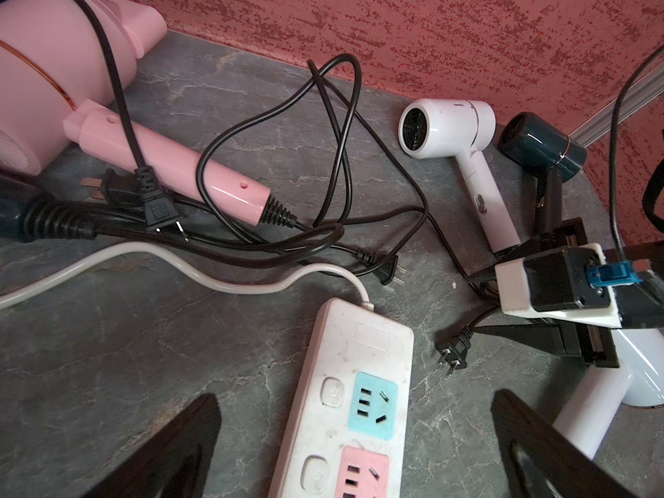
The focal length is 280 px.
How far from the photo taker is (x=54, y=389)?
0.172 metres

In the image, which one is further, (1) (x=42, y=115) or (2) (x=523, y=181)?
(2) (x=523, y=181)

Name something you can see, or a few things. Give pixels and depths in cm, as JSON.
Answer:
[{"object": "power strip", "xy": [374, 327], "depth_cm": 21.7}, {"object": "white blow dryer", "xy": [446, 125], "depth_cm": 31.8}, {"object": "navy blow dryer", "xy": [537, 147], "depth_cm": 41.0}, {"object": "pink blow dryer", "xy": [24, 85], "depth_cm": 17.8}]

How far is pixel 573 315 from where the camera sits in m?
0.158

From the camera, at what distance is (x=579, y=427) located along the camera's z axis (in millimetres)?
242

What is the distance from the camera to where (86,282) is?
7.76 inches

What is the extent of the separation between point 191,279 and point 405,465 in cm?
21.0

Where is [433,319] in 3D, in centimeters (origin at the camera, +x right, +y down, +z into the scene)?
(10.3, 6.6, 27.4)

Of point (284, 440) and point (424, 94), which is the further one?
point (424, 94)

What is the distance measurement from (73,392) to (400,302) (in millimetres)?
236

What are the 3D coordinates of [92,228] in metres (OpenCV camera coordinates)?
(-0.155, -0.013, 0.197)

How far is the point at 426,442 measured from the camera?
0.732 ft

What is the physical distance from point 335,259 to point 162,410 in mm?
160

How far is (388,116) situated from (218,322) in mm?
323

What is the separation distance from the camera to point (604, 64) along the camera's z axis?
0.440 meters

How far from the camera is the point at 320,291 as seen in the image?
24.8 centimetres

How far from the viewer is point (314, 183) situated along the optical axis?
0.961 feet
